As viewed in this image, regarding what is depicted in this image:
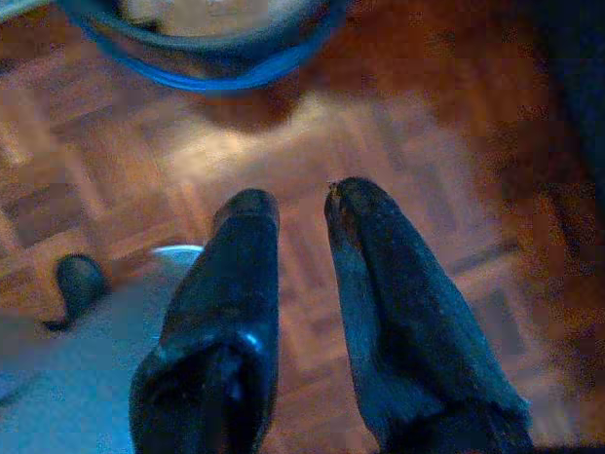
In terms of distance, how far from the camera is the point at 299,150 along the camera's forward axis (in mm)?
620

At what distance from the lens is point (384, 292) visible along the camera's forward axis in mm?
61

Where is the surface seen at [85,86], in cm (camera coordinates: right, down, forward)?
(-33.1, -21.4, 59.5)

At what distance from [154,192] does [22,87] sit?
0.248 metres

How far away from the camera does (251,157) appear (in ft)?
2.027

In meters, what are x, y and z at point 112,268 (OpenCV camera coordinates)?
(-0.311, 0.068, 0.641)

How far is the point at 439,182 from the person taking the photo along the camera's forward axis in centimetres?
64.5

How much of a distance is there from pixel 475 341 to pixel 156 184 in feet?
2.056

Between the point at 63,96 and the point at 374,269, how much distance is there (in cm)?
68.4

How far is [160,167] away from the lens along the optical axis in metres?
0.619

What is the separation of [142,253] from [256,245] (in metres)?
0.622

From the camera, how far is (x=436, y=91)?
623mm

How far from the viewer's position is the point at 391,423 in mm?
60

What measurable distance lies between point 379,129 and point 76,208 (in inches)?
19.67

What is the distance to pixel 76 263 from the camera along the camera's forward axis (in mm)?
632

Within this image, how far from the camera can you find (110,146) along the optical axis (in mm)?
612

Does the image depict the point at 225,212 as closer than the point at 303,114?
Yes

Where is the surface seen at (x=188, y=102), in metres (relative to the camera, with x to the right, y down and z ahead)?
(-0.174, -0.190, 0.599)

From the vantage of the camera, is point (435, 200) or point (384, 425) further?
point (435, 200)

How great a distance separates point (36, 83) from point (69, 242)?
0.812 feet

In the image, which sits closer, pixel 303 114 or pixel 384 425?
pixel 384 425
